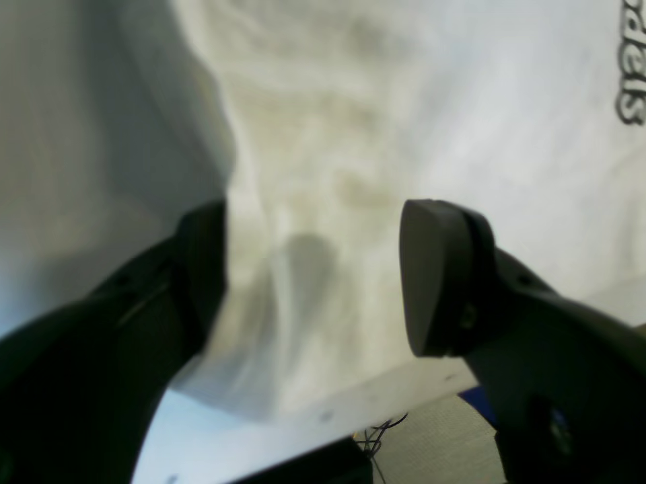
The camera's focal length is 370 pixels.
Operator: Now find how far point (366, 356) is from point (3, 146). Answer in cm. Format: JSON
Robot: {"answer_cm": 12.2}
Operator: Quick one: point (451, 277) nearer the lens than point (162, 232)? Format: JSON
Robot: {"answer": true}
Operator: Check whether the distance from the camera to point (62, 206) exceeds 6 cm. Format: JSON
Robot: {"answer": true}
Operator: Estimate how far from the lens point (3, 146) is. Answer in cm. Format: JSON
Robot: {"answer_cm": 9.0}
